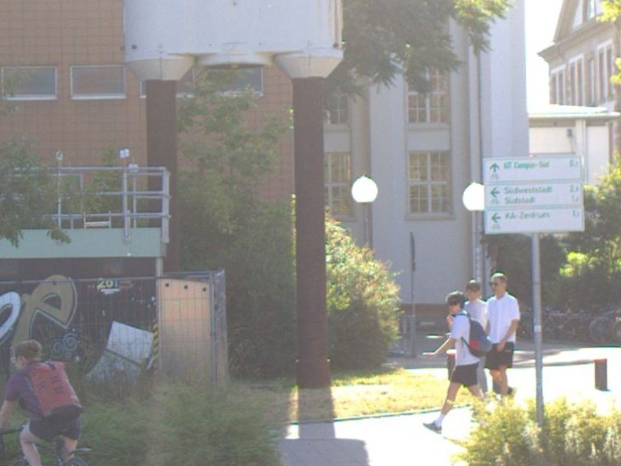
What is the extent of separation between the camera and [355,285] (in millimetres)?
51439

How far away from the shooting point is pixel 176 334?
41040 mm

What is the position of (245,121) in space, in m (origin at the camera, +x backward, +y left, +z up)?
(-56.13, 1.25, 2.13)

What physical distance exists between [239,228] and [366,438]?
18035 mm

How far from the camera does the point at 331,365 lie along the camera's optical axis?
47.4m

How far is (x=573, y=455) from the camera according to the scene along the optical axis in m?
29.1

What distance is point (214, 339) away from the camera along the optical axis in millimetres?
41559

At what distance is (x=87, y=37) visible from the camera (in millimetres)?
68532

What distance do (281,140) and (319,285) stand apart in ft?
23.4

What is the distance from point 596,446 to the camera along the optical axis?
28992mm

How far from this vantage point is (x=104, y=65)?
6870 cm

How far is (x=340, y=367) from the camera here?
4738 cm

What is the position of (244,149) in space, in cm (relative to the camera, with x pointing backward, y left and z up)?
(-5575, 125, 159)

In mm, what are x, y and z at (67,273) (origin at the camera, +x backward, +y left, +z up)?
(-41059, 3433, -571)
